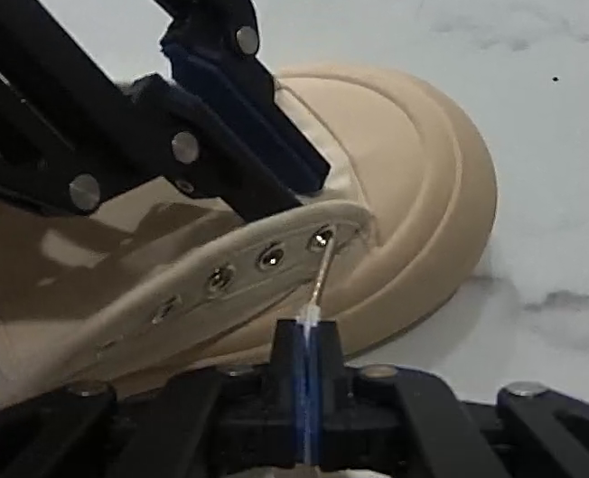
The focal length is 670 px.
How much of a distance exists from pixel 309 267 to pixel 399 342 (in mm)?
74

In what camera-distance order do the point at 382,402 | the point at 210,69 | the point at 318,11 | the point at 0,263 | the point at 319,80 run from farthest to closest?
the point at 318,11, the point at 319,80, the point at 0,263, the point at 210,69, the point at 382,402

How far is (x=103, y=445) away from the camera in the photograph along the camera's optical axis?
8.6cm

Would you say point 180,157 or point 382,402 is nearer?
point 382,402

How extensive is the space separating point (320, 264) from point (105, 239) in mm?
61

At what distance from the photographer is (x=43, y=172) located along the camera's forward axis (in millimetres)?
124

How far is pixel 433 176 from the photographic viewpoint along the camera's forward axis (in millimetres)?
202

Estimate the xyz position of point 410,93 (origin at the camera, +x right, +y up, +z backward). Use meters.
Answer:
(0.038, 0.047, -0.216)

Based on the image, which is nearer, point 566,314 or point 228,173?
point 228,173

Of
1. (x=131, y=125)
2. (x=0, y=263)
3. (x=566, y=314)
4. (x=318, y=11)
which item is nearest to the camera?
(x=131, y=125)

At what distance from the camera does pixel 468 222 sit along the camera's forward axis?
0.21m

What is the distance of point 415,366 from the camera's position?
239mm

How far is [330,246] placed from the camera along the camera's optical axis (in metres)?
0.19

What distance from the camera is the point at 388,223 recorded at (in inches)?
7.79

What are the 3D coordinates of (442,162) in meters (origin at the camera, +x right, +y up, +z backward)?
(0.045, 0.023, -0.203)

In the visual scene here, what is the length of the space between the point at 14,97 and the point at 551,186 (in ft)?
0.73

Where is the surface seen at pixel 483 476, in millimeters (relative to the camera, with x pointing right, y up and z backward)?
(21, -27, -71)

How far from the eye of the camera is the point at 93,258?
0.18 m

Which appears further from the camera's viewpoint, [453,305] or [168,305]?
[453,305]

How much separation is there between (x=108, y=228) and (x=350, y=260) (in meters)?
0.07

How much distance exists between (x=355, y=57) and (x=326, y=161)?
0.430 ft

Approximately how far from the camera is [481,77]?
0.983ft

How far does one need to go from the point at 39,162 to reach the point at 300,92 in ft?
0.38
